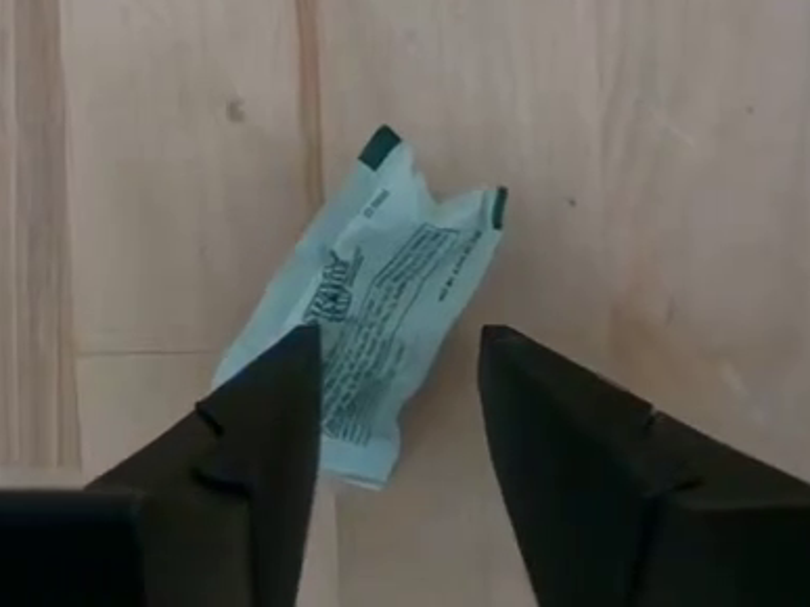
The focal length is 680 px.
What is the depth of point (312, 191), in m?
0.11
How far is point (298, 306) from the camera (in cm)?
10.5
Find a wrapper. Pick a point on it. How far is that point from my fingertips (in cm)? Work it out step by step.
Where the fingertips would meet: pixel (401, 352), depth ≈ 10.9 cm
Wrapper: pixel (361, 411), depth ≈ 10.4 cm
Forward = object depth − fingertip depth = 10.4 − 10.9 = -0.5 cm
Right of the fingertips ≈ -0.7 cm
Down from the fingertips ≈ 0.8 cm
Distance = √(forward² + right² + down²) = √((-0.5)² + (-0.7)² + 0.8²) = 1.2 cm
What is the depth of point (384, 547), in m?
0.11
